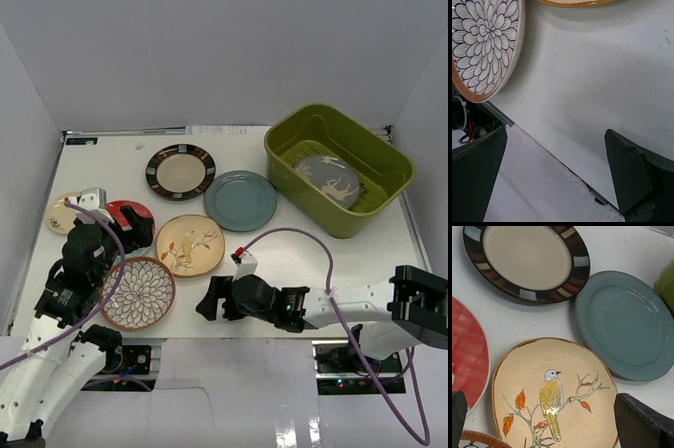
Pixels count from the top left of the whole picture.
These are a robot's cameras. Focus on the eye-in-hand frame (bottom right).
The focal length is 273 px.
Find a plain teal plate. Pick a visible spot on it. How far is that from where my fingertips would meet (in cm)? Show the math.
Where the fingertips would meet: pixel (538, 398), depth ≈ 14.9 cm
Plain teal plate: pixel (627, 324), depth ≈ 49.8 cm
Forward = object depth − fingertip depth = 49.8 − 14.9 = 34.9 cm
Right of the fingertips ≈ 14.9 cm
Down from the fingertips ≈ -9.7 cm
Distance = √(forward² + right² + down²) = √(34.9² + 14.9² + (-9.7)²) = 39.2 cm
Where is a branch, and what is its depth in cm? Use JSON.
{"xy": [570, 400], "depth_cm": 40.2}
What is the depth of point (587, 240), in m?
0.550
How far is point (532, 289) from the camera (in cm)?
43.8
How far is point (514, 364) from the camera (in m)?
0.380
